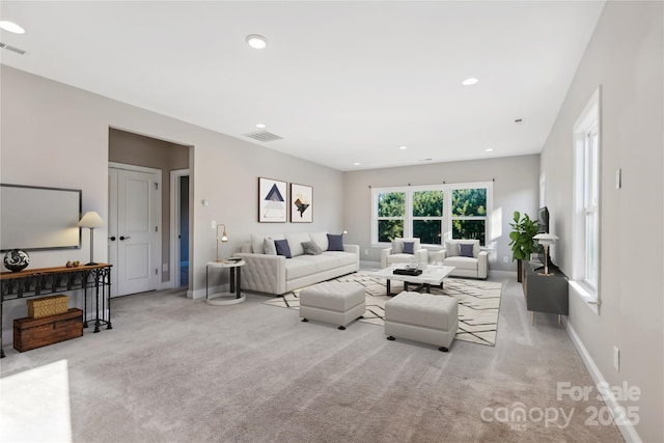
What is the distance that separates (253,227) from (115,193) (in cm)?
225

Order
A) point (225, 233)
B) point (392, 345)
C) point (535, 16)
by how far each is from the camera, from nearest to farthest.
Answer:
point (535, 16)
point (392, 345)
point (225, 233)

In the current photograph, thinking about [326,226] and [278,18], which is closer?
[278,18]

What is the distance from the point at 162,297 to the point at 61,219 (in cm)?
201

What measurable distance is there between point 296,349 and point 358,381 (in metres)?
0.81

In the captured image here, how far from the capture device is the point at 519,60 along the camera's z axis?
2.93 meters

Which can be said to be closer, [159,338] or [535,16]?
[535,16]

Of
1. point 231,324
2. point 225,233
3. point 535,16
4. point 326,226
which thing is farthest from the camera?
point 326,226

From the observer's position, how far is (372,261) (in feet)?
28.9

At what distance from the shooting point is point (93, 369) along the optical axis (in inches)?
100.0

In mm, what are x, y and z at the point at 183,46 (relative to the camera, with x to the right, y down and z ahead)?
(-1283, -1511, 2725)

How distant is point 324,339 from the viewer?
3201 mm

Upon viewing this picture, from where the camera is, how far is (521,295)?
16.9ft

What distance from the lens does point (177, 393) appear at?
7.14ft

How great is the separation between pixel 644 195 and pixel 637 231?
0.69ft

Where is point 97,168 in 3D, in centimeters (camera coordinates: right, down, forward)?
(-278, -63, 374)

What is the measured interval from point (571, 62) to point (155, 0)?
354 cm

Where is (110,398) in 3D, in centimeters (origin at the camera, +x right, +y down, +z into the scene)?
(-148, 119, 212)

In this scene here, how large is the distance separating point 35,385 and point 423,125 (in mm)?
5139

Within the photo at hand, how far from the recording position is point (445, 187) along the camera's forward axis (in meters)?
7.84

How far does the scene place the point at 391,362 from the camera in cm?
267

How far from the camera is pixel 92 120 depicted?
3.70 meters

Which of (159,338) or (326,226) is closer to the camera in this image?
(159,338)
